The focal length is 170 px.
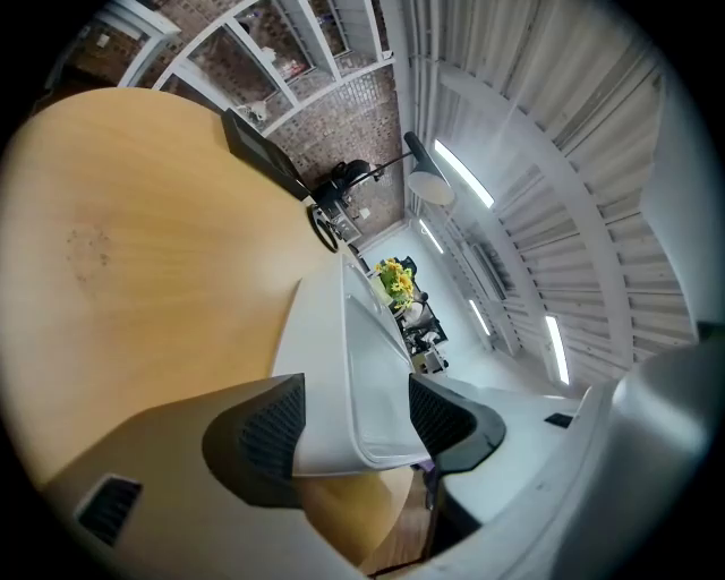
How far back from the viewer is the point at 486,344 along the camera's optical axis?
4.340 meters

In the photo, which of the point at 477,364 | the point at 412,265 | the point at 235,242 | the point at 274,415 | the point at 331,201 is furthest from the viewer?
the point at 477,364

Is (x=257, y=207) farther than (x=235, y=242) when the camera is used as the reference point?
Yes

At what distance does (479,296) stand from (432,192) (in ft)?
16.768

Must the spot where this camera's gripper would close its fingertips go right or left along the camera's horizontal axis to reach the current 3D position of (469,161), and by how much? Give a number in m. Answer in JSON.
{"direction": "right", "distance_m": 1.769}

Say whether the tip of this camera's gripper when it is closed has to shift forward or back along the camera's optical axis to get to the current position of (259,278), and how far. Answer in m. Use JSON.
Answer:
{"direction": "forward", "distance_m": 0.080}

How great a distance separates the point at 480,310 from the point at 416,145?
17.427ft

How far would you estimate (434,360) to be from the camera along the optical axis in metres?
4.790

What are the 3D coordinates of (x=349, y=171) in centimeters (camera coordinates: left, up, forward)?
(18.5, 170.7, 223.4)

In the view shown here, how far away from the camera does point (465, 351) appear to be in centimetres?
456.1

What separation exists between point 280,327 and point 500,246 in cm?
354.1

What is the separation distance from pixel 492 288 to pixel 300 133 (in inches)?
180.34

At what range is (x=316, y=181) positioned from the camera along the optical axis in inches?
105.06

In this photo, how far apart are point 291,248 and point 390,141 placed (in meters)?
3.486

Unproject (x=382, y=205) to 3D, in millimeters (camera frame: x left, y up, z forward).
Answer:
(-579, 2362, 4631)

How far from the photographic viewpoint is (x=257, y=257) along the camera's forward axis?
0.204 m

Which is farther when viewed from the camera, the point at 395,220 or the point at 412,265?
the point at 395,220

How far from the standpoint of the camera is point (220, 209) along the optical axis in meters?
0.174

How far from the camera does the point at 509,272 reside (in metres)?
2.509

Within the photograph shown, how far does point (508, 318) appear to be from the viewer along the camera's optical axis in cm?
376.3

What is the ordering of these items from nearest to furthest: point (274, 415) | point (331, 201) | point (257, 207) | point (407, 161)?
point (274, 415) → point (257, 207) → point (331, 201) → point (407, 161)

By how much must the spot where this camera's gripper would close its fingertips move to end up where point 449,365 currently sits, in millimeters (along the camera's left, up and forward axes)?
(-2661, -2334, 4566)

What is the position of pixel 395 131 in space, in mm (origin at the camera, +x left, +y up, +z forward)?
(-596, 2754, 2380)

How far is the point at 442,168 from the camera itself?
275.3 cm

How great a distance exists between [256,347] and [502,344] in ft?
19.793

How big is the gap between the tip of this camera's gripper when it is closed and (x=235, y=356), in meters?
0.108

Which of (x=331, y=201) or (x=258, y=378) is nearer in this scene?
(x=258, y=378)
